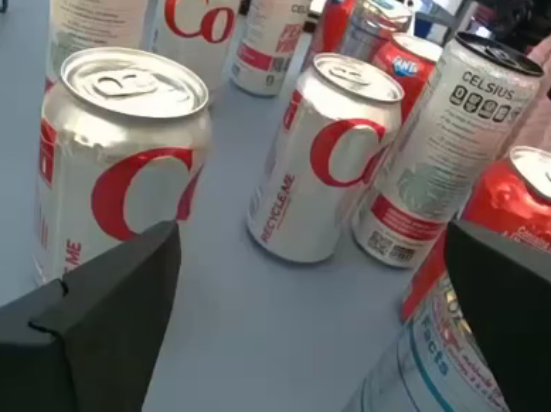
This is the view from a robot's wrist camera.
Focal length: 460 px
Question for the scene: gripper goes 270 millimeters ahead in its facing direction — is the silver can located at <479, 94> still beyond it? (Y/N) N.
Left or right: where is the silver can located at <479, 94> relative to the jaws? right
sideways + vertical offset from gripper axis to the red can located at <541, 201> It's 0.113 meters to the right and 0.033 meters down in the gripper's frame.
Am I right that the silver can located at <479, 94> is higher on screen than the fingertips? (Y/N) Y.
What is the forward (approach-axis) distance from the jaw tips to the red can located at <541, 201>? I'd say 0.093 meters.
